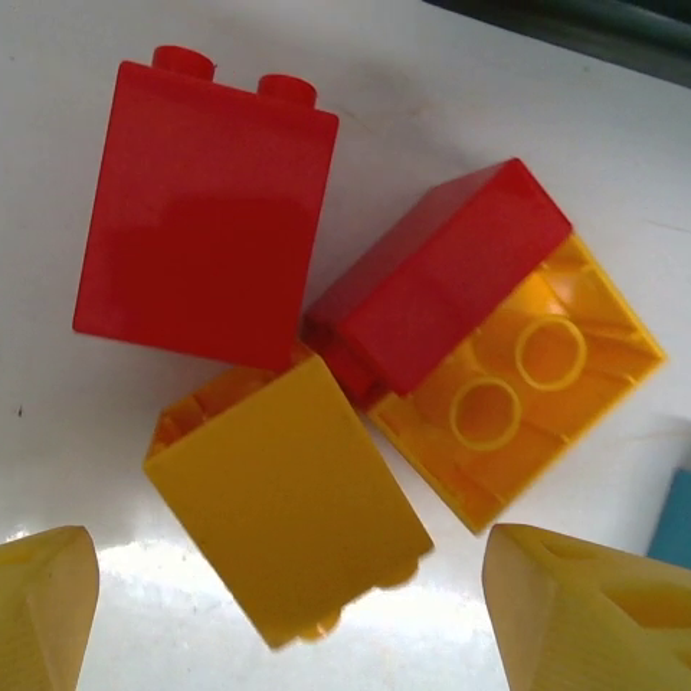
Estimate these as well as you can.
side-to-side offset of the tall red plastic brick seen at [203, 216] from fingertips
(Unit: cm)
1.2cm left
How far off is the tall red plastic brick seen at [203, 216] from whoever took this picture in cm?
Approximately 8.0cm
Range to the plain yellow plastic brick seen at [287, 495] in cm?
Approximately 8.7cm
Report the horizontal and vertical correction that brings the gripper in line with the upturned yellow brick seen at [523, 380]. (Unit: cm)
4.2cm right and 2.2cm up
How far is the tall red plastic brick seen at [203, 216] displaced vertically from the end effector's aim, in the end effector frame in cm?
5.4cm up
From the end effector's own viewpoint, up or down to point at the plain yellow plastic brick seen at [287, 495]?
Up
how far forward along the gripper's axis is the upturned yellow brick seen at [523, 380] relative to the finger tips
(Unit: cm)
Approximately 2.1cm
